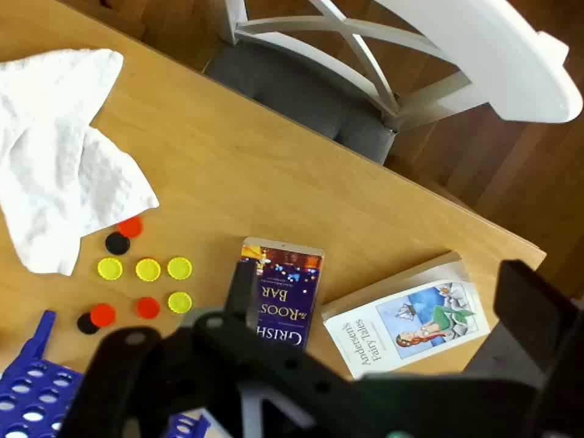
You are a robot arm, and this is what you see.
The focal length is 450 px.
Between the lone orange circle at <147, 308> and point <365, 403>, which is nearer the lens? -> point <365, 403>
